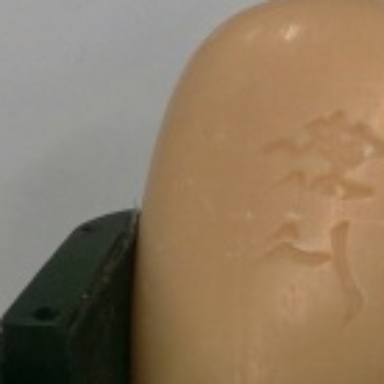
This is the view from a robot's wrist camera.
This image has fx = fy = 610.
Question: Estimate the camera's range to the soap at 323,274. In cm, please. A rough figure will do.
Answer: 7cm.

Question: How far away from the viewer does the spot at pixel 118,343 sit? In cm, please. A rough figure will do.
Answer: 8cm.

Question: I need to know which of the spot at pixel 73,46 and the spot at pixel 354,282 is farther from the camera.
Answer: The spot at pixel 73,46.

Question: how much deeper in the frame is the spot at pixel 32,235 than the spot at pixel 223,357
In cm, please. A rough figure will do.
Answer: 12cm.

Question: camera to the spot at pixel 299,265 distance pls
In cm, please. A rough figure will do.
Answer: 8cm.

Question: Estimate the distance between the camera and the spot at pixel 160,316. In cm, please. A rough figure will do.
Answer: 8cm.

